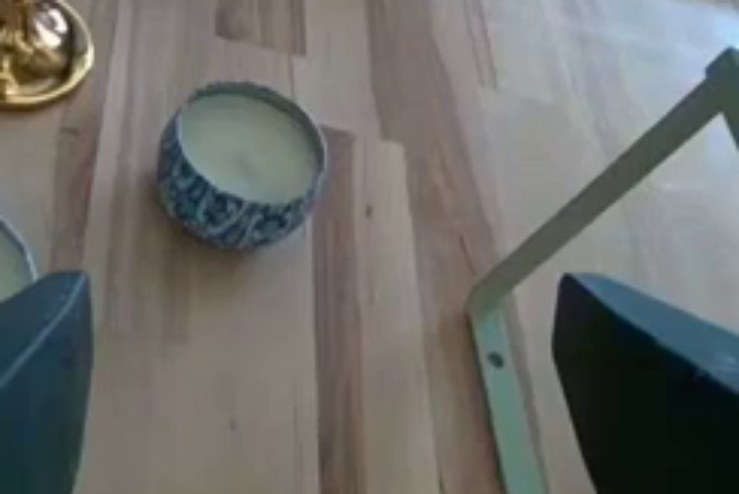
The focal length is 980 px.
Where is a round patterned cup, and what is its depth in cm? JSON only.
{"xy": [240, 156], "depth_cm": 36.0}
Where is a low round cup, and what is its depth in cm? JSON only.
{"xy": [234, 219], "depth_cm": 34.8}
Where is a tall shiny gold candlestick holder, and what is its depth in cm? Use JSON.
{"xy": [4, 37], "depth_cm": 38.4}
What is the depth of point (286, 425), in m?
0.332
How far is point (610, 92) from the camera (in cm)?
50.2
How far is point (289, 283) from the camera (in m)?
0.369
